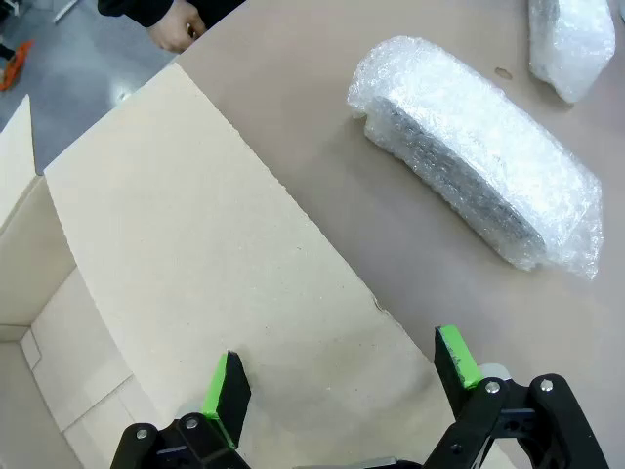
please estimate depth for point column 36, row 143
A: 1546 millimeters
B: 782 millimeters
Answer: A
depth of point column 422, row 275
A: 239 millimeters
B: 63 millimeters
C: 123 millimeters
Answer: A
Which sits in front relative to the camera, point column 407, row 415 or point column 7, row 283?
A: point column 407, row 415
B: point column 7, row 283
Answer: A
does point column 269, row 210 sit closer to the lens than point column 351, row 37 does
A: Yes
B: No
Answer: A
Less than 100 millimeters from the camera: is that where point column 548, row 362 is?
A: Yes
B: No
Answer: B
